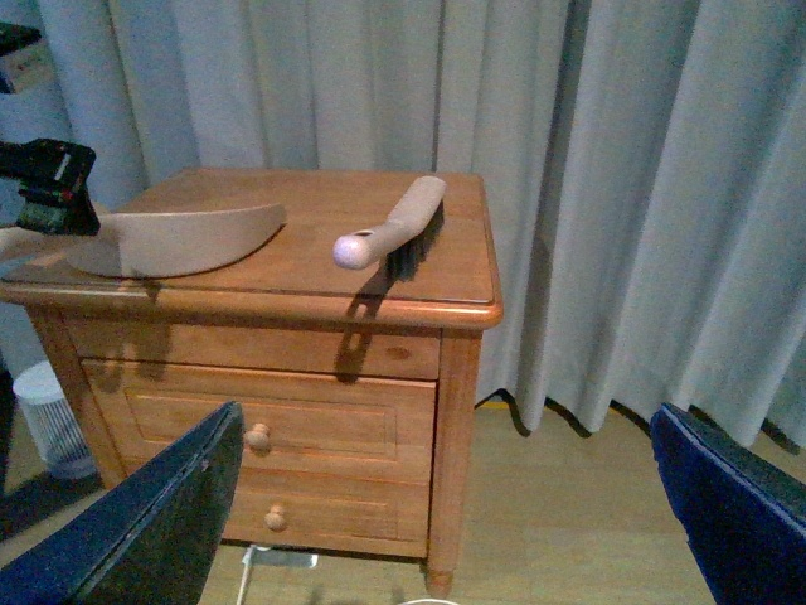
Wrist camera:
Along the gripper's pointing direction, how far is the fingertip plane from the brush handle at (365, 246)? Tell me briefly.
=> Approximately 21.6 cm.
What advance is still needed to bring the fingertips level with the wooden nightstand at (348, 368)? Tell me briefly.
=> 32.1 cm.
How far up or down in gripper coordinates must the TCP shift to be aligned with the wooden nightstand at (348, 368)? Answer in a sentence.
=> It's 22.8 cm down in the gripper's frame.
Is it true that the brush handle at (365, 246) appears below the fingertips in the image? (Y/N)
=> N.
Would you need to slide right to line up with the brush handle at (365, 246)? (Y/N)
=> N
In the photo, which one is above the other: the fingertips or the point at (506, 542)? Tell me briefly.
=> In the photo, the fingertips are above the point at (506, 542).
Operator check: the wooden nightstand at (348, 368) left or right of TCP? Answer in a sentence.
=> For the wooden nightstand at (348, 368), it's left.
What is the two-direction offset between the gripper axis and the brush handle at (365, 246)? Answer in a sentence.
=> You'd move 3.2 cm left and 5.5 cm down.
